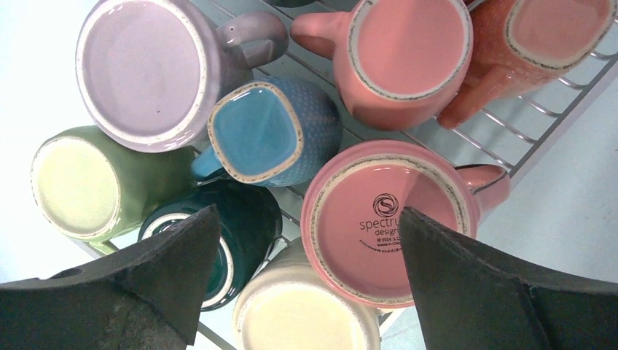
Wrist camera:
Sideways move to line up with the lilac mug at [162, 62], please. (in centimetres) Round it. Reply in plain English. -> Taken left-right from the claw, the lilac mug at [162, 62] is located 9 cm left.
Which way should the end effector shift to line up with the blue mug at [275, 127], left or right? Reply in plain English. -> Horizontally, the blue mug at [275, 127] is offset from the gripper to the left.
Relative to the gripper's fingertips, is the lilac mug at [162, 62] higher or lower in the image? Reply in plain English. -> The lilac mug at [162, 62] is higher in the image.
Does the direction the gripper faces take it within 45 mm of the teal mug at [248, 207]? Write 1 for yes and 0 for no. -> 0
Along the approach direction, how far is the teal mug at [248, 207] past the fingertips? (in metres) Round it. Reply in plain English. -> The axial distance from the jaws to the teal mug at [248, 207] is 0.05 m.
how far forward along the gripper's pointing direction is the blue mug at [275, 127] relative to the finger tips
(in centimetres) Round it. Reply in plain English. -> The approach depth from the fingertips to the blue mug at [275, 127] is about 4 cm.
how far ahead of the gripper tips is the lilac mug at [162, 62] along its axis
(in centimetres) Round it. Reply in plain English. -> Counting only the direction the gripper points, the lilac mug at [162, 62] is ahead of the jaw tips by 9 cm.
